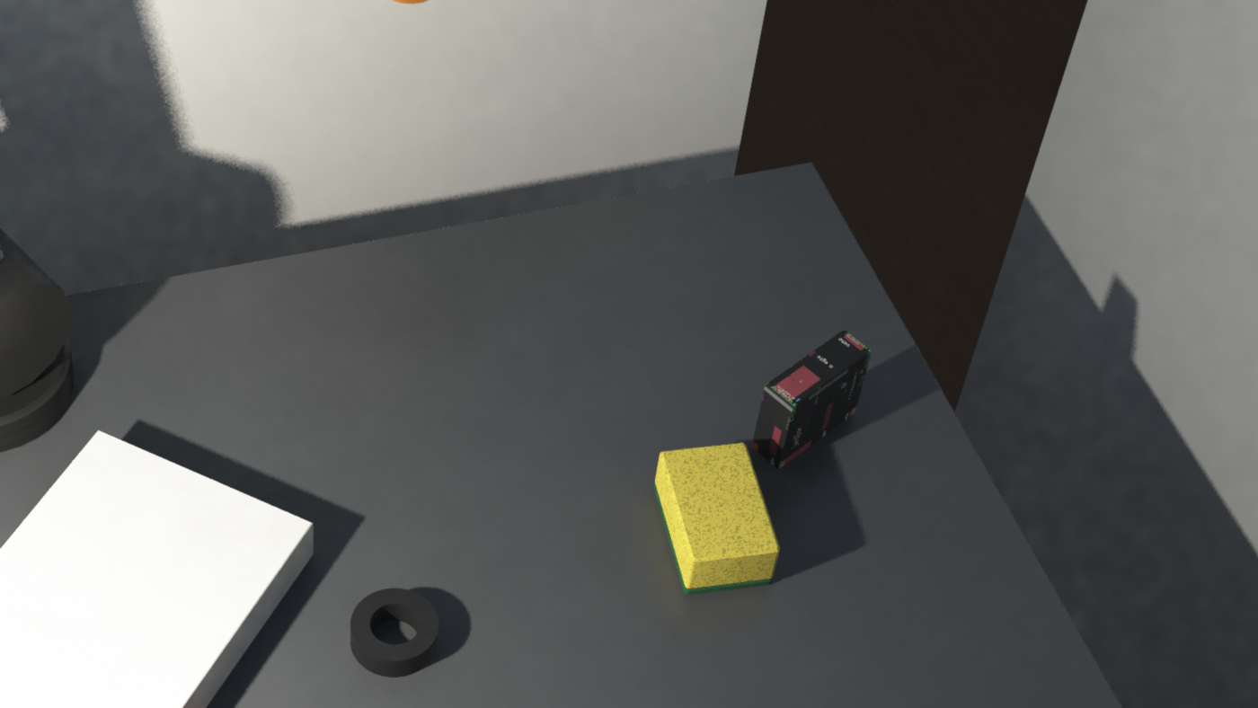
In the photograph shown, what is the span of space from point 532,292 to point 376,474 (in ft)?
0.689

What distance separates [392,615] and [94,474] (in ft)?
0.718

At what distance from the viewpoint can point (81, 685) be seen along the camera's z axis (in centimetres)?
139.4

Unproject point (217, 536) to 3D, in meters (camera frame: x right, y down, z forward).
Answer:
(-0.268, 0.119, 1.479)

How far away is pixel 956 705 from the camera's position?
4.899ft

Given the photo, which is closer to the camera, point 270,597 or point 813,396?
point 270,597

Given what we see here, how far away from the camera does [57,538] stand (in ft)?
4.808

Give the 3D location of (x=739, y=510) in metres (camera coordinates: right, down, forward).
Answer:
(0.074, 0.106, 1.532)

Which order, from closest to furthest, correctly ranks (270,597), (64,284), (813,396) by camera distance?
(270,597) < (813,396) < (64,284)

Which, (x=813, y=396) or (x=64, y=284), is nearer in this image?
(x=813, y=396)

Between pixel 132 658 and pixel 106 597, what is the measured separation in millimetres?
50

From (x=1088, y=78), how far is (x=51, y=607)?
92.4 centimetres

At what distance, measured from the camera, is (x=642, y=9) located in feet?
6.045

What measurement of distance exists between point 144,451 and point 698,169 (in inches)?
26.19

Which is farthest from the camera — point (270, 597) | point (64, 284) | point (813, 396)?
point (64, 284)

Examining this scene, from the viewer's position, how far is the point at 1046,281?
197.1 centimetres

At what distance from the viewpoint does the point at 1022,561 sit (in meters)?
1.579

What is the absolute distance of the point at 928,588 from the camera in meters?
1.555

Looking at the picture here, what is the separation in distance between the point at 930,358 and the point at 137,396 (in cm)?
115.0

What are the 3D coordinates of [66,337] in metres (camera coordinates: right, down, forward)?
(-0.380, -0.011, 1.533)

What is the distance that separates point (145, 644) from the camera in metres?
1.419

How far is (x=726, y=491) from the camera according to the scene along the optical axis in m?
1.543
